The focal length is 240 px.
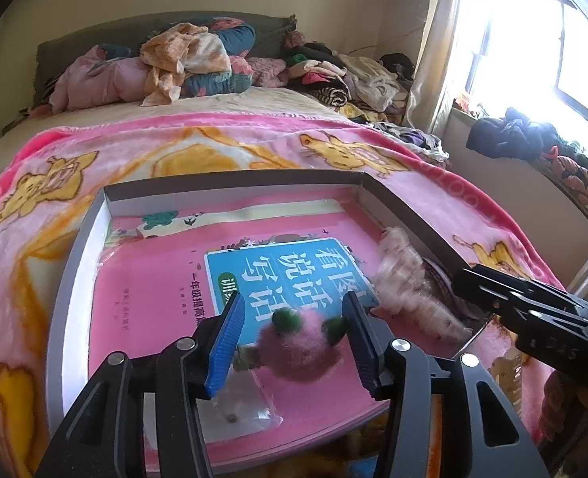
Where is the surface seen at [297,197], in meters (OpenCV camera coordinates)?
(0.004, -0.047, 0.272)

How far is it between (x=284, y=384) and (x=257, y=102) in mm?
949

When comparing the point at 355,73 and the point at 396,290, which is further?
the point at 355,73

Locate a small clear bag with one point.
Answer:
[240,407]

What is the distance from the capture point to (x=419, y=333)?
5.95 inches

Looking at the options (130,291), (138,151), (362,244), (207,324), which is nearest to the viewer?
(207,324)

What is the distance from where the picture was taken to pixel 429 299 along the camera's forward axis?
14.3 centimetres

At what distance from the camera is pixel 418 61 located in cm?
126.9

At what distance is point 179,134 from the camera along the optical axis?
0.389 meters

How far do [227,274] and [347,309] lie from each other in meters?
0.099

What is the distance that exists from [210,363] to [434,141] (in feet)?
5.408

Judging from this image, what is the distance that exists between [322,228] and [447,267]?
0.132 meters

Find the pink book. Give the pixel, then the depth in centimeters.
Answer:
[145, 288], 15.0 centimeters

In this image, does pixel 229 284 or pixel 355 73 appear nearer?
pixel 229 284

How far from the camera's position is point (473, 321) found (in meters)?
0.143

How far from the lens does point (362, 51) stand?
171.9cm

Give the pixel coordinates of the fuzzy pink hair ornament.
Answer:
(300, 349)

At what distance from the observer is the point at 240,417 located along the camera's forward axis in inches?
3.74

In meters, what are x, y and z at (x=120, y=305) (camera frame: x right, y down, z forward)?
(-0.120, 0.047, 0.134)

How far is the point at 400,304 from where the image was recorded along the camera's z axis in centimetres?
15.3
